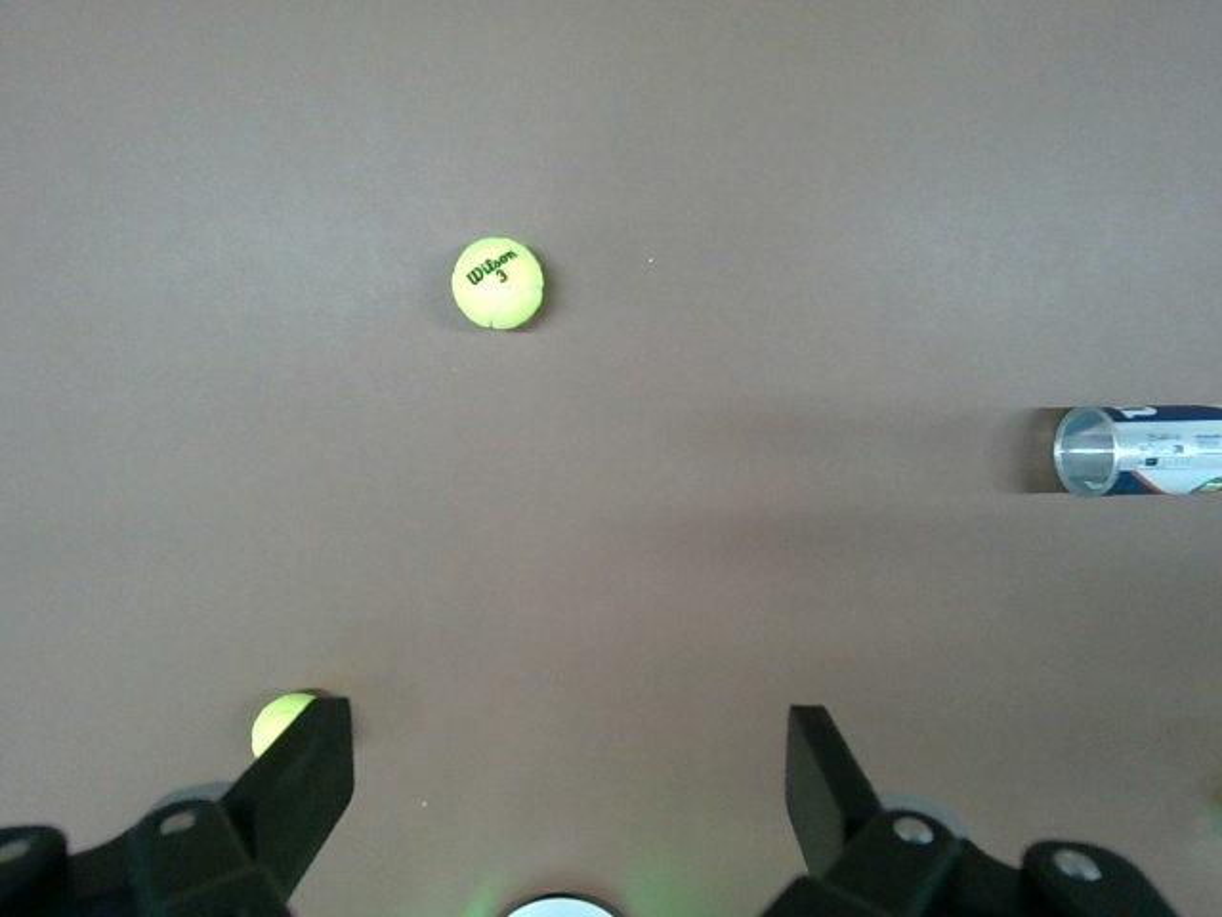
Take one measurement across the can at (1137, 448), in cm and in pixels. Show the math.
Real size ≈ 6.9 cm
Edges: (1137, 408), (1139, 494)
Size in pixels = √((1139 - 1137)² + (494 - 408)²) = 86 px
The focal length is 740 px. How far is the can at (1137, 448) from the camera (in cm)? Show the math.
Distance from the camera = focal length · real size / size in pixels = 740 · 6.9 / 86 = 59.4 cm
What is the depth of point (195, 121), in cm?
57.1
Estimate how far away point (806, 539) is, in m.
0.654
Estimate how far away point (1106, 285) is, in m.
0.625
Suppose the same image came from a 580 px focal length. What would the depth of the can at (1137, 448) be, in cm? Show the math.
Distance from the camera = focal length · real size / size in pixels = 580 · 6.9 / 86 = 46.5 cm
